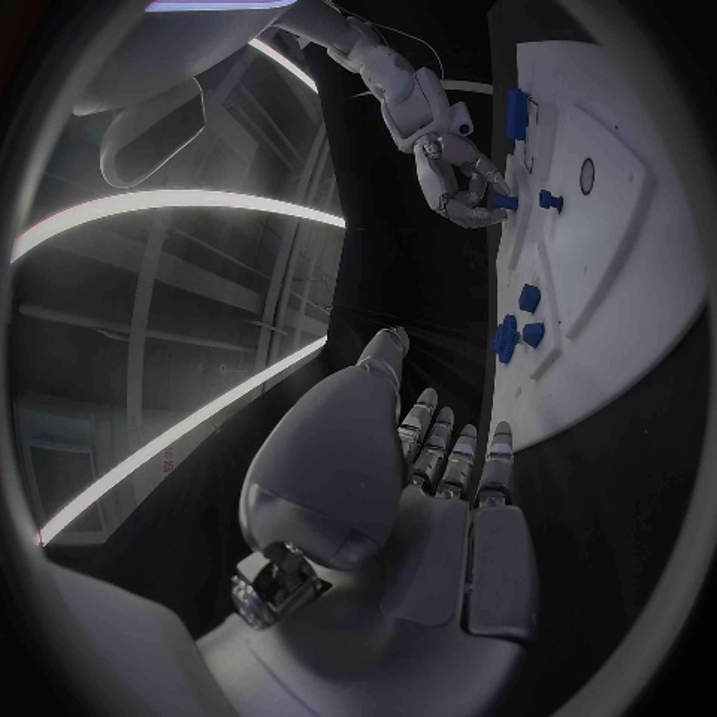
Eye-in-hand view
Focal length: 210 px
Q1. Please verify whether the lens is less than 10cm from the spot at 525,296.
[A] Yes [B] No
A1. [B]

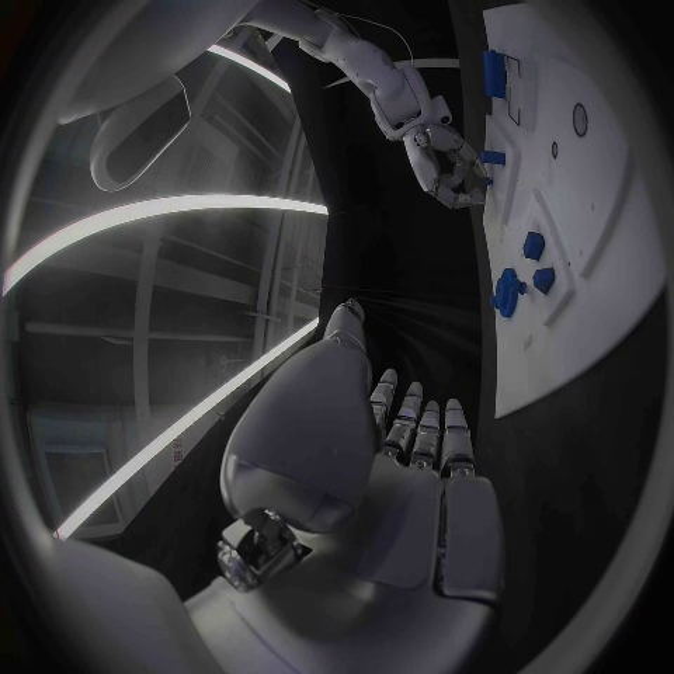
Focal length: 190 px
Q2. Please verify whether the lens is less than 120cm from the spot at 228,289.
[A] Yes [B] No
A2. [B]

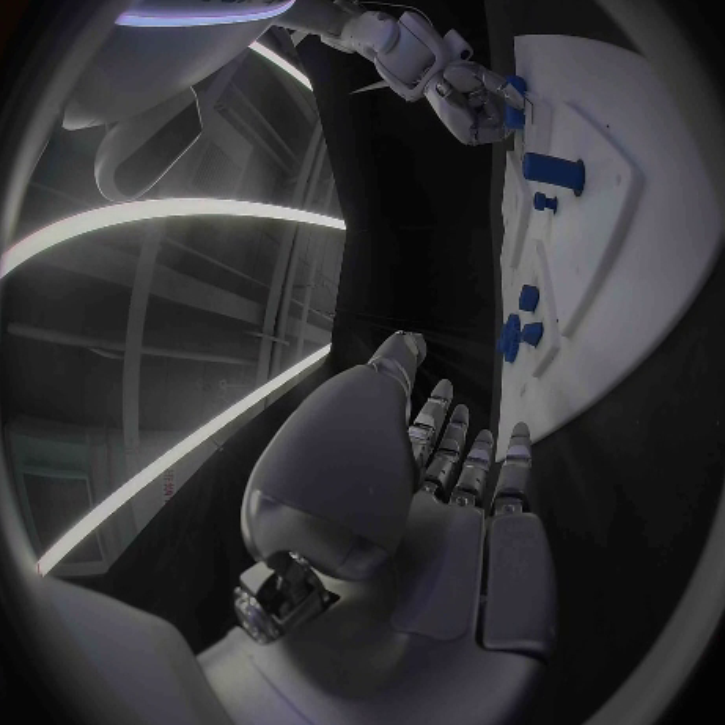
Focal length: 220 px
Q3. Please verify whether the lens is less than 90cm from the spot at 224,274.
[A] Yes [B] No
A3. [B]

